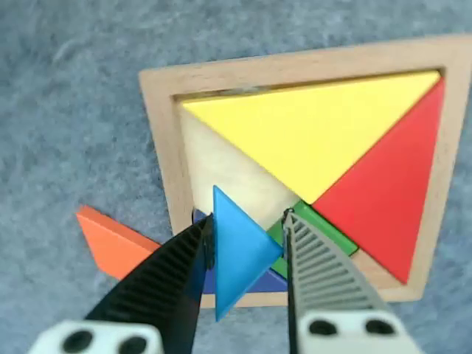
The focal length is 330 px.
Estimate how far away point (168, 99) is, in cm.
12.7
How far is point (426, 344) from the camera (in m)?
0.195
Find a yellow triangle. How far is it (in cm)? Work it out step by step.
Location: (305, 133)
Opposite edges: (310, 85), (323, 191)
Size in pixels = sqrt((323 - 310)^2 + (191 - 85)^2) = 107 px
True size: about 4.5 cm
Depth = focal length * true size / size in pixels = 330 * 4.5 / 107 = 13.9 cm
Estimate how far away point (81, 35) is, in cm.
12.7
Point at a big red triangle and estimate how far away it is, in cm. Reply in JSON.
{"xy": [374, 203], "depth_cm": 14.4}
